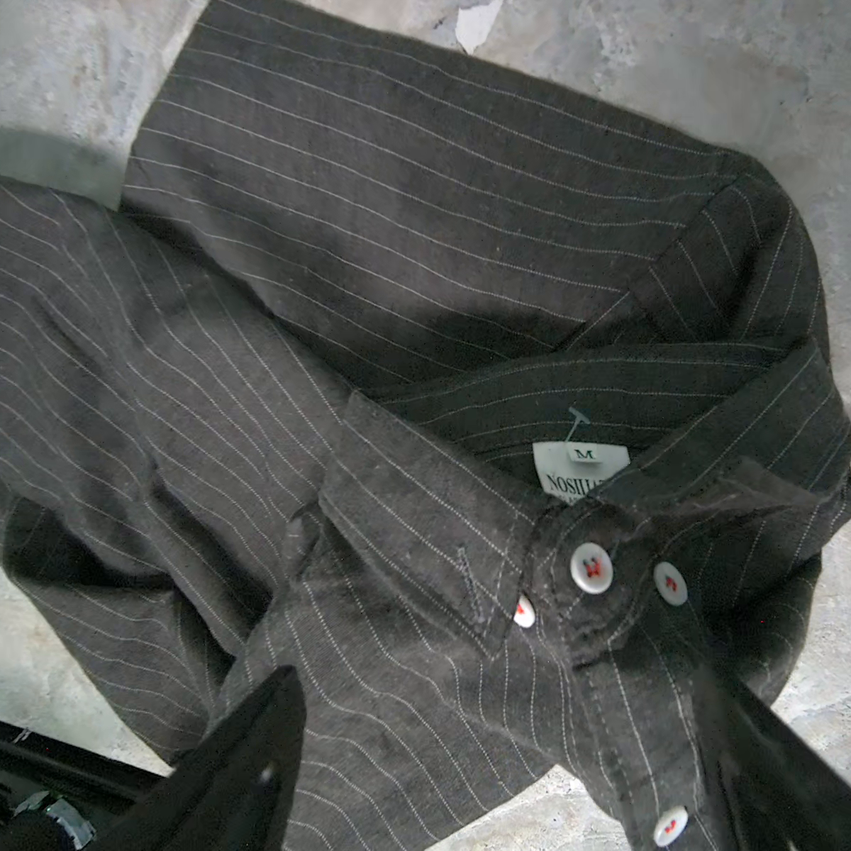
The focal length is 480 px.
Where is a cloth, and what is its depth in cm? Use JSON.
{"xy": [219, 397], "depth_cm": 20.6}
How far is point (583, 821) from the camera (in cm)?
23.9
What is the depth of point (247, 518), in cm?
21.8
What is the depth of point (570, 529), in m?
0.12
